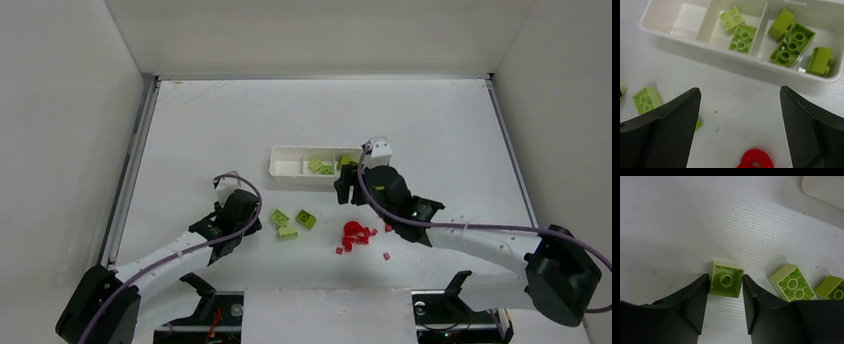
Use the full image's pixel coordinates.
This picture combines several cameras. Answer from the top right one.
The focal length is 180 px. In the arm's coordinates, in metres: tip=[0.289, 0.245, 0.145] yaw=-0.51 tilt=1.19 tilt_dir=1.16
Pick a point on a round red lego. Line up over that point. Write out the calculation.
Round red lego: pixel (754, 165)
Spot straight below the gripper: (764, 105)
Error right in the picture: about -0.016 m
Error up in the picture: about -0.080 m
Picture right, in the arm's axes = (cos(yaw), sin(yaw)) = (cos(-0.51), sin(-0.51)) = (0.873, -0.488)
Picture up, in the arm's axes = (-sin(yaw), cos(yaw)) = (0.488, 0.873)
Move = error right * picture right + error up * picture up = -0.016 * (0.873, -0.488) + (-0.080) * (0.488, 0.873) = (-0.053, -0.062) m
Goal = tip + move = (0.289, 0.245) + (-0.053, -0.062) = (0.236, 0.183) m
Distance to move = sqrt((-0.053)^2 + (-0.062)^2) = 0.082 m
Already lined up (within 0.02 m)? 0.082 >= 0.02, so no
